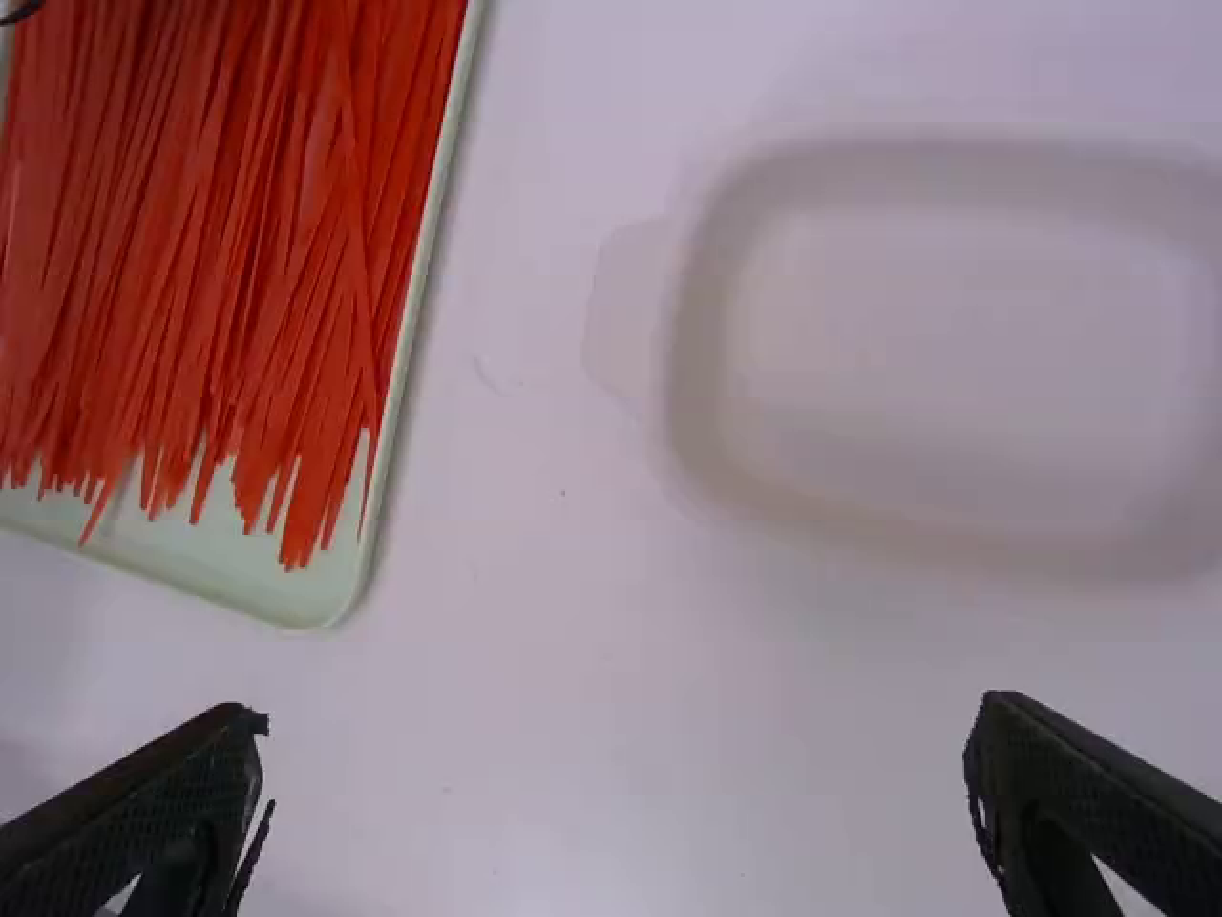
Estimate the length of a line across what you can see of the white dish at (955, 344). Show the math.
True size ≈ 14.8 cm
Edges: (942, 142), (942, 560)
Size in the image = 560 − 142 = 418 px
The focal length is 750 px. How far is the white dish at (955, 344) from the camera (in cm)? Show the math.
Distance = focal length × true size ÷ size in the image = 750 × 14.8 ÷ 418 = 26.6 cm
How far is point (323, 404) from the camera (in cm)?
33.0
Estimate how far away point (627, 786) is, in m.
0.30
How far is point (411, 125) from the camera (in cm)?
31.3
